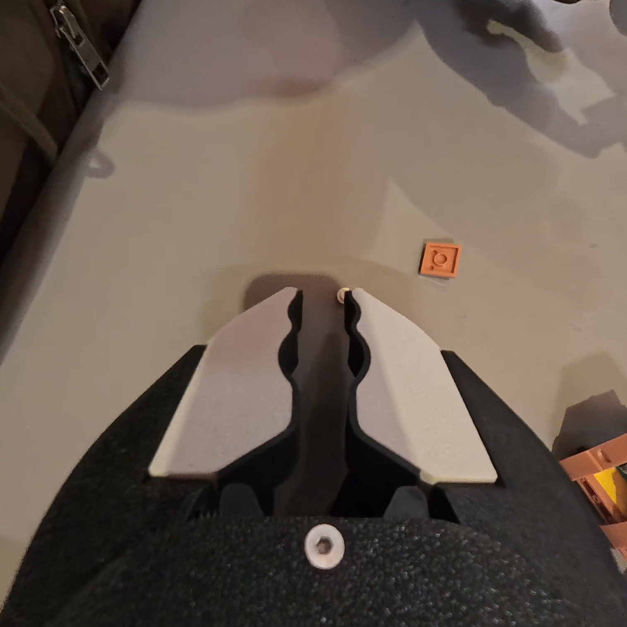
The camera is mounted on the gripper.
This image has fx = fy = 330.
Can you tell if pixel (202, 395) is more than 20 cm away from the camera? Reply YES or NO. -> NO
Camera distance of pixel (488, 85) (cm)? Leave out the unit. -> 18.4
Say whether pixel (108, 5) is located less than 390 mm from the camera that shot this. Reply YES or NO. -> YES
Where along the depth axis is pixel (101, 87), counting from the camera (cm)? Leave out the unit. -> 18.3
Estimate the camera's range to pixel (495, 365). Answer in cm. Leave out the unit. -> 15.1
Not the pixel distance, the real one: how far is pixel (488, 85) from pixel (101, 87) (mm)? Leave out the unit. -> 211
